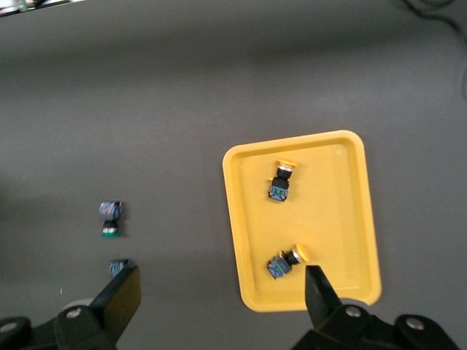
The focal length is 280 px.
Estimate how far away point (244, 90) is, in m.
0.561
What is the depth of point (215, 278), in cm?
59.4
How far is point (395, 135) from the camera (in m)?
0.515
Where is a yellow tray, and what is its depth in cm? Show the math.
Location: (325, 215)
Opposite edges: (232, 233), (372, 215)
Span in the image = √((372 - 232)² + (233 - 215)²) = 141 px
True span ≈ 26.3 cm
Distance from the camera = focal length · true span / span in the image = 280 · 26.3 / 141 = 52.2 cm
